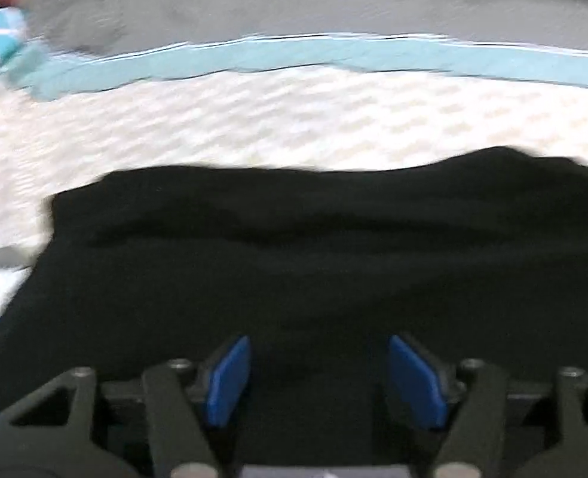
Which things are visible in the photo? The photo shows a black cloth item, a pale textured surface with a light blue border, a grey area behind it, and two gripper fingers with blue tips.
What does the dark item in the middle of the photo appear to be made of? Soft woven or knitted fabric.
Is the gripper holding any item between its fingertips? No, there is nothing held between the fingertips.
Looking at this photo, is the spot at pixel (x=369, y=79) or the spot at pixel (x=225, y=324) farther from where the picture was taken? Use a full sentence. Comparing the spot at pixel (x=225, y=324) and the spot at pixel (x=369, y=79), the more distant object is the spot at pixel (x=369, y=79).
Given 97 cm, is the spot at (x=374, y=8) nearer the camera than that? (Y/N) Y
